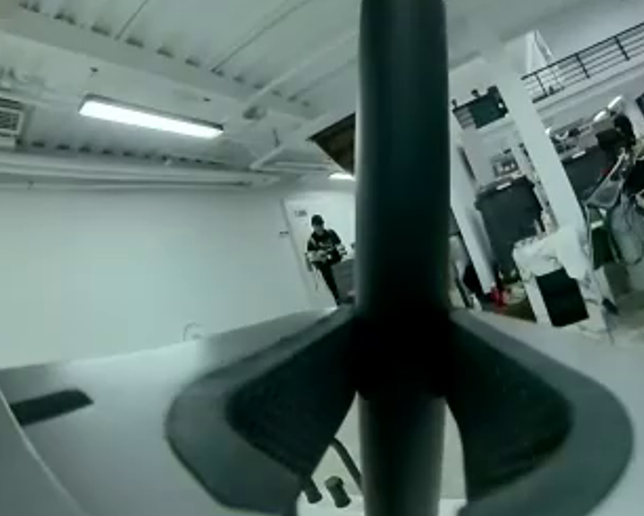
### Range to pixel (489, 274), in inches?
107.5 inches.

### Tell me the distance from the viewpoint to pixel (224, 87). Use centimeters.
229.7 centimeters.

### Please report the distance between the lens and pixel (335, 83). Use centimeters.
279.6 centimeters.

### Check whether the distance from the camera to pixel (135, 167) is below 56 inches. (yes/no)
No.

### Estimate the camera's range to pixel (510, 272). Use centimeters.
259.6 centimeters.

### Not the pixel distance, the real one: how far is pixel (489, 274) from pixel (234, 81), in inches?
112.0 inches.

